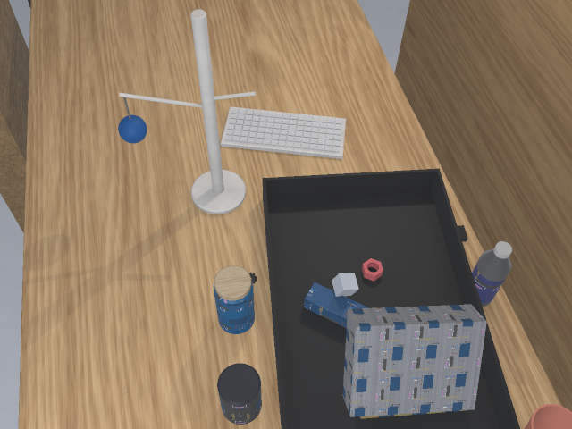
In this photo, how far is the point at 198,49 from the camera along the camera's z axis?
1.05 metres

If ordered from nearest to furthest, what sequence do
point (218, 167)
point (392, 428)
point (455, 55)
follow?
point (392, 428) → point (218, 167) → point (455, 55)

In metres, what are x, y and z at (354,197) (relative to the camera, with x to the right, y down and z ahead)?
(0.159, -0.038, 1.390)

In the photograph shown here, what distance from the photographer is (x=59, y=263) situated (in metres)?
1.27

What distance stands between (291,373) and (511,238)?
93.2 cm

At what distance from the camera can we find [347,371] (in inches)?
39.81

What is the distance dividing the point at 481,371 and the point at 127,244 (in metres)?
0.77

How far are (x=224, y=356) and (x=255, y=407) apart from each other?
5.92 inches

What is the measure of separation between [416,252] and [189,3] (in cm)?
106.6

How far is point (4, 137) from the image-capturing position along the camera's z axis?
5.352 ft

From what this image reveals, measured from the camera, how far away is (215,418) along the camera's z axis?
108.7cm

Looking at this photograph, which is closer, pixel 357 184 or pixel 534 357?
pixel 534 357

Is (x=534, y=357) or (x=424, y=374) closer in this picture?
(x=424, y=374)

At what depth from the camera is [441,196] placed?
1326mm

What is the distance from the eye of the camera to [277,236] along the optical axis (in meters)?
1.32

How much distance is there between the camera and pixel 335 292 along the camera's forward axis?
1193mm

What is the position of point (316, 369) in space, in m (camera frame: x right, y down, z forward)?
(0.059, 0.296, 1.143)
